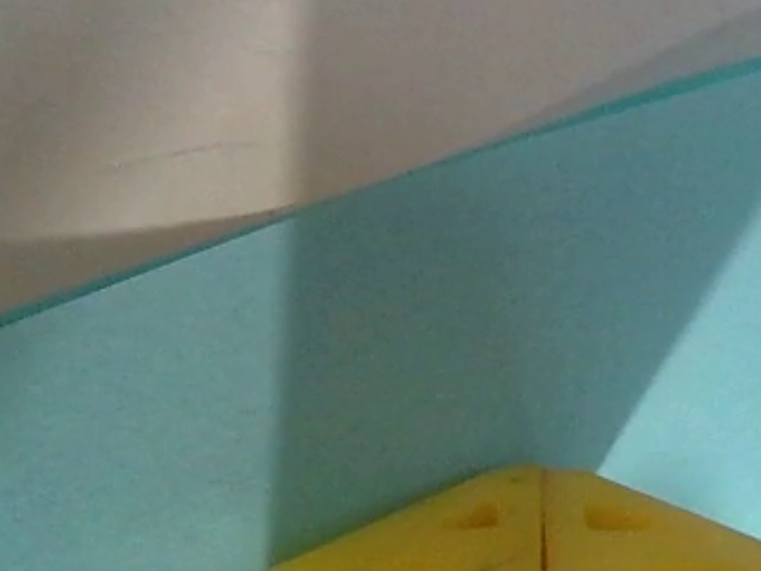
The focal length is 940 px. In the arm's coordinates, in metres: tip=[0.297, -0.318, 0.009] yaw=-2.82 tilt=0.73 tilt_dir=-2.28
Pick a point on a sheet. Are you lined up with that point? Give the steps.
Sheet: pixel (475, 313)
Where the gripper would land, going straight down: (523, 512)
Offset right in the picture ≈ -0.008 m
Offset up in the picture ≈ 0.022 m
Picture right, in the arm's axes = (cos(yaw), sin(yaw)) = (cos(-2.82), sin(-2.82)) = (-0.949, -0.316)
Picture up, in the arm's axes = (-sin(yaw), cos(yaw)) = (0.316, -0.949)
Move = offset right × picture right + offset up × picture up = -0.008 × (-0.949, -0.316) + 0.022 × (0.316, -0.949) = (0.015, -0.018) m
Goal = tip + move = (0.297, -0.318) + (0.015, -0.018) = (0.312, -0.336) m
Distance to move = √(0.015² + (-0.018)²) = 0.023 m
Lined up (within 0.02 m)? 0.023 ≥ 0.02, so no
